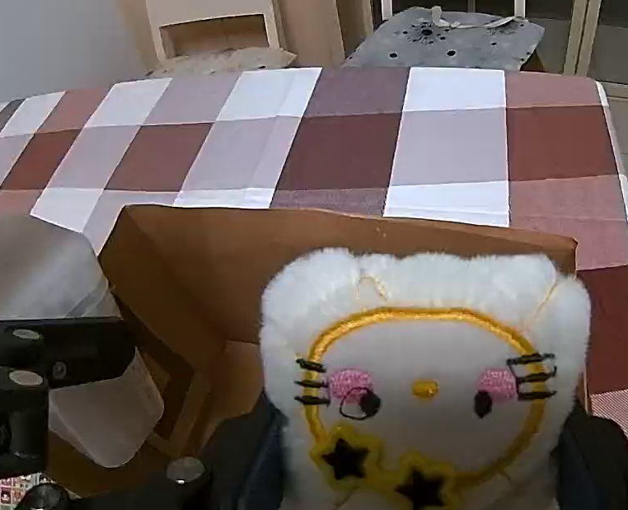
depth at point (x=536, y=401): 9 centimetres.
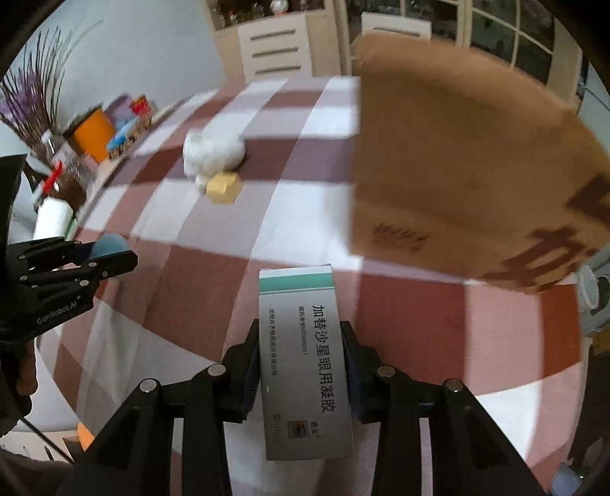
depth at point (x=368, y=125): 8 centimetres.
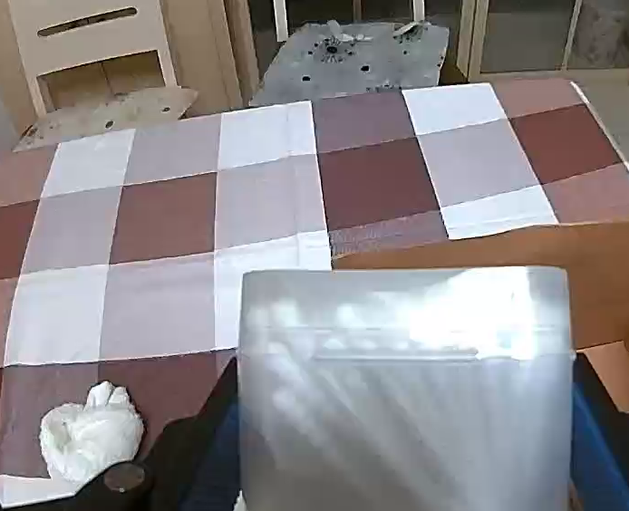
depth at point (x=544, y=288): 9 centimetres.
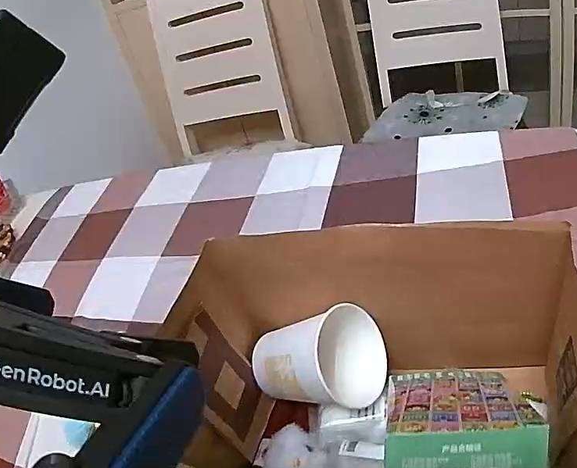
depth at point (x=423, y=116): 123 centimetres.
